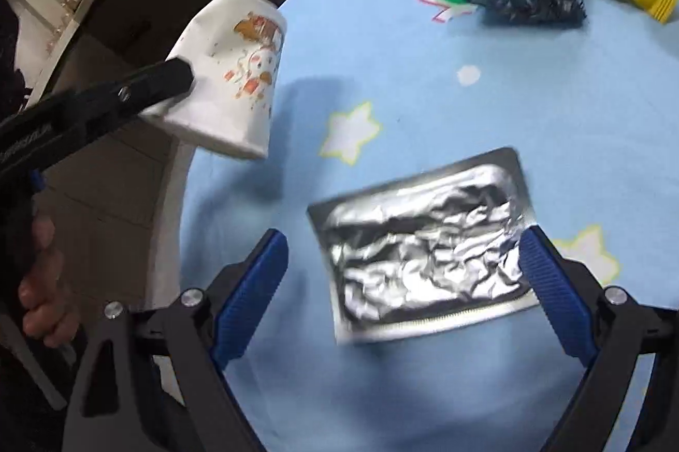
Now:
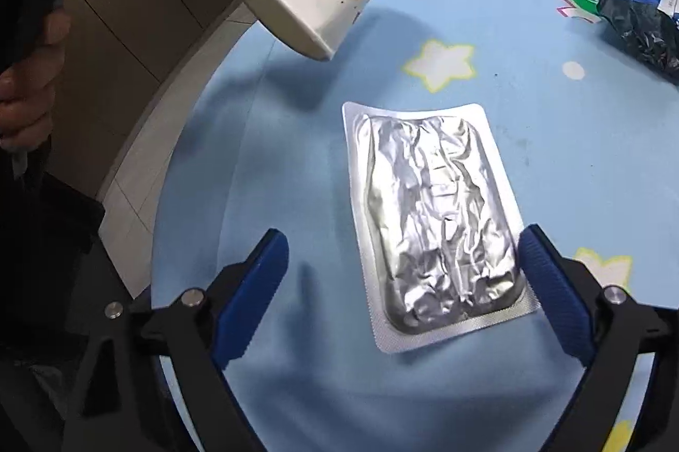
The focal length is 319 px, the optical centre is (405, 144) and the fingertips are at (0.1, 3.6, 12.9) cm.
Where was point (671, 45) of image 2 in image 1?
out of view
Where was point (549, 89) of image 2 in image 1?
[451, 103]
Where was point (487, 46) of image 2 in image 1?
[382, 93]
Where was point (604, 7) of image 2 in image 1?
out of view
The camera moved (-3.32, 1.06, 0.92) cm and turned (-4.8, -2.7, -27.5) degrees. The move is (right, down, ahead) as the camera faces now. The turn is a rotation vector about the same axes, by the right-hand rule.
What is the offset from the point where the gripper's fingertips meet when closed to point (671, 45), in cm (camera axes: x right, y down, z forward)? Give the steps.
Match in image 1: out of view, so can't triangulate
Estimated depth ≈ 12.4 cm
Right of the camera ≈ 14.8 cm
Down from the camera ≈ -5.5 cm
From the fingertips = (right, down, depth) − fingertips = (14.8, -5.5, 12.4) − (0.1, 3.6, 12.9) = (14.7, -9.1, -0.5) cm
Between the fingers? no
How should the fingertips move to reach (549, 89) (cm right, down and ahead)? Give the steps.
Match in image 1: (451, 103)
Lens distortion: too large to triangulate
Estimated depth ≈ 15.1 cm
Right of the camera ≈ 7.4 cm
Down from the camera ≈ -2.8 cm
From the fingertips = (right, down, depth) − fingertips = (7.4, -2.8, 15.1) − (0.1, 3.6, 12.9) = (7.3, -6.4, 2.2) cm
Between the fingers? no
